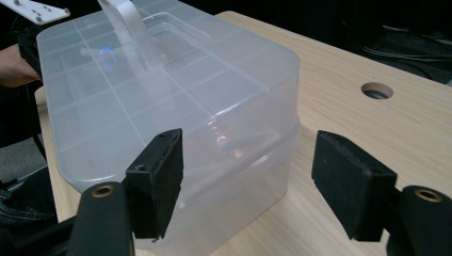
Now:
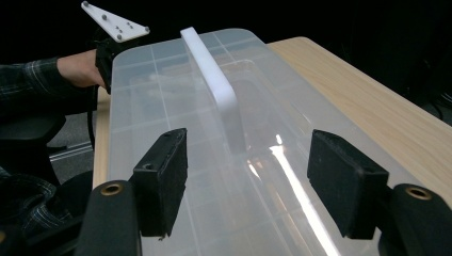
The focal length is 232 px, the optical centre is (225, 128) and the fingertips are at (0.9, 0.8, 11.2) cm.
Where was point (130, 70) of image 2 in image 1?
[58, 44]
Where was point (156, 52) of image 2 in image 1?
[77, 25]
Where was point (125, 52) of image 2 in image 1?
[47, 30]
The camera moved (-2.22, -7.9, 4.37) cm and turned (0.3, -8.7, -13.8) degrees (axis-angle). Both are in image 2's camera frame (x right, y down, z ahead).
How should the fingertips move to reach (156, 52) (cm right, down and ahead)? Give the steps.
Match in image 1: (77, 25)
Lens distortion: small
Corrected for the turn = (77, 25) rotated by (-0.3, 8.7, 13.8) degrees = (148, 8)
Shift in y = 8 - 52 = -44 px
Pixels from centre = 8 - 128 = -120 px
Depth = (focal length · move down - pixels from centre · move ahead) / shift = (232 · (-7.9) - (-120) · 4.37) / (-44) = (-1832.8 - (-524.4)) / (-44) = -1308.4 / (-44) = 29.7 cm
Right of the camera = (x - centre x) · depth / focal length = (156 - 225) · 29.7 / 232 = -8.8 cm
Down from the camera = (y - centre y) · depth / focal length = (52 - 128) · 29.7 / 232 = -9.7 cm
Offset = (right, down, depth) - fingertips = (-8.8, -9.7, 29.7) - (0.9, 0.8, 11.2) = (-9.7, -10.5, 18.5) cm
If I closed now, would that point be between the fingertips? no
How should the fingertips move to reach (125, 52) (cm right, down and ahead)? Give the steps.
Match in image 1: (47, 30)
Lens distortion: small
Corrected for the turn = (47, 30) rotated by (-0.3, 8.7, 13.8) degrees = (122, 8)
Shift in y = 8 - 52 = -44 px
Pixels from centre = 8 - 128 = -120 px
Depth = (focal length · move down - pixels from centre · move ahead) / shift = (232 · (-7.9) - (-120) · 4.37) / (-44) = (-1832.8 - (-524.4)) / (-44) = -1308.4 / (-44) = 29.7 cm
Right of the camera = (x - centre x) · depth / focal length = (125 - 225) · 29.7 / 232 = -12.8 cm
Down from the camera = (y - centre y) · depth / focal length = (52 - 128) · 29.7 / 232 = -9.7 cm
Offset = (right, down, depth) - fingertips = (-12.8, -9.7, 29.7) - (0.9, 0.8, 11.2) = (-13.7, -10.5, 18.5) cm
If I closed now, would that point be between the fingertips? no
